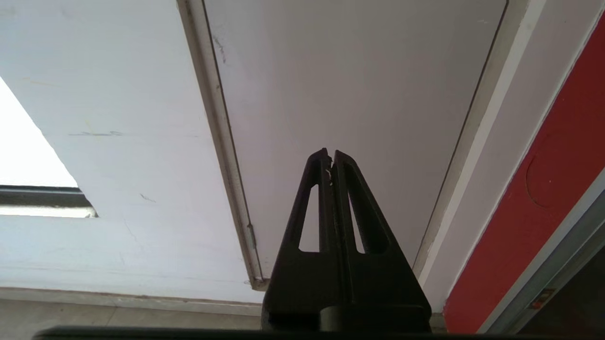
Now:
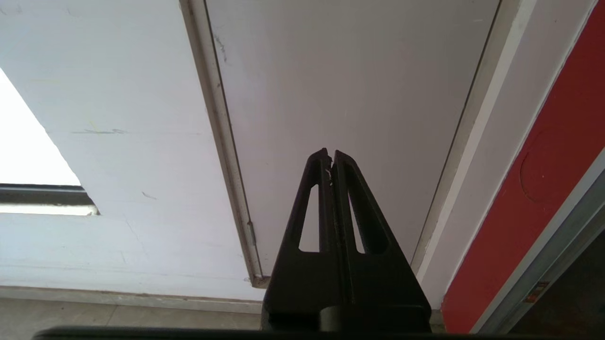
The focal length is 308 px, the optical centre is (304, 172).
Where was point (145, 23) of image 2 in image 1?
[141, 24]
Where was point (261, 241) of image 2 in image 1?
[261, 243]
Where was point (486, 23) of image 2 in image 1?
[493, 23]
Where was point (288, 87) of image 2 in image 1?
[288, 89]
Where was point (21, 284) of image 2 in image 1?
[20, 285]
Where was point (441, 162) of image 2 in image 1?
[445, 165]
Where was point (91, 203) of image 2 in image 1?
[89, 205]
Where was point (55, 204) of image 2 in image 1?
[52, 206]
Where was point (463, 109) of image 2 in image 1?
[468, 112]
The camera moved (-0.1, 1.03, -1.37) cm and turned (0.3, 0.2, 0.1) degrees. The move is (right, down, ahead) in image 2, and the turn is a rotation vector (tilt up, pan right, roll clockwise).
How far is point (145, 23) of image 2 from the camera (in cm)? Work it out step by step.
Match in image 1: (141, 24)
Lens distortion: small
Without the rotation = (141, 24) rotated by (-0.3, -0.2, -0.1) degrees = (140, 26)
Shift in x = 140 - 145 = -5 px, too small to triangulate
Depth by eye ≈ 54.4 cm
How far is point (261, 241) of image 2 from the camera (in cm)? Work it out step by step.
Match in image 1: (261, 243)
Lens distortion: small
Without the rotation = (261, 243) rotated by (-0.3, -0.2, -0.1) degrees = (260, 245)
Shift in y = 245 - 241 = 4 px, too small to triangulate
Depth by eye ≈ 96.7 cm
